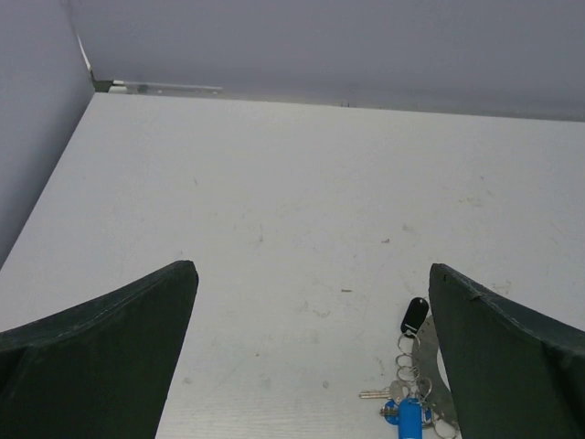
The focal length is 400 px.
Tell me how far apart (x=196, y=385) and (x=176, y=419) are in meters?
0.034

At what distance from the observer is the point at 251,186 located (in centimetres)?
56.2

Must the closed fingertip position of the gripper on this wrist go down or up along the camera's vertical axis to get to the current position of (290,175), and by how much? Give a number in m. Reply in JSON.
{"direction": "up", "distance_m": 0.083}

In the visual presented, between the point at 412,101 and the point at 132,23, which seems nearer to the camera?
the point at 132,23

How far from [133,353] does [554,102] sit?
851 millimetres

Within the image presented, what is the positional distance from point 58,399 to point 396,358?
385 mm

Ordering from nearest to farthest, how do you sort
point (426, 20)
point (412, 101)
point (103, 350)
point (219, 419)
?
1. point (103, 350)
2. point (219, 419)
3. point (426, 20)
4. point (412, 101)

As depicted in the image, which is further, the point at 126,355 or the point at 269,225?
the point at 269,225

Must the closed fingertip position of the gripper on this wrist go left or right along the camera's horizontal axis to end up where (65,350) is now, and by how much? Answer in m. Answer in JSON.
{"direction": "left", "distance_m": 0.051}

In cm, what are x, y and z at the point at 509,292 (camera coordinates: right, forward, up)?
(26.7, 46.2, -8.9)

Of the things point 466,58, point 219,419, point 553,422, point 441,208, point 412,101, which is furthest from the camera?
point 412,101

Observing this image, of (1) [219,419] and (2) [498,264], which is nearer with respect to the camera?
(1) [219,419]

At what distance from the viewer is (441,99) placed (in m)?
0.718

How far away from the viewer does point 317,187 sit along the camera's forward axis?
564 millimetres

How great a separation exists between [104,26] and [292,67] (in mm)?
299

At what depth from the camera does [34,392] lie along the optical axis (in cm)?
7.1

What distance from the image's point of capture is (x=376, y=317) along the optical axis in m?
0.440

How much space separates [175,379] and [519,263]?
1.416 feet

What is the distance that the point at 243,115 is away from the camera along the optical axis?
660mm

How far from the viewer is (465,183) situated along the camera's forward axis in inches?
22.74

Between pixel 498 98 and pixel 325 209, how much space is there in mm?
437

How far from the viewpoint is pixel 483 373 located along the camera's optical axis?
93mm

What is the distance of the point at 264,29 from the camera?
632 mm

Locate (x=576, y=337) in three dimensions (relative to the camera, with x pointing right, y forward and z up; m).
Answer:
(0.057, 0.075, -0.024)

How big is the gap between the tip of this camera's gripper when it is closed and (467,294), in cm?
6.0

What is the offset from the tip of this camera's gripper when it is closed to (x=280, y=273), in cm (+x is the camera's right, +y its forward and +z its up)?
(-2.1, 32.6, -4.6)

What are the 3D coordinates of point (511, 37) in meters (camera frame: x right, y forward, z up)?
(0.358, 0.617, 0.298)
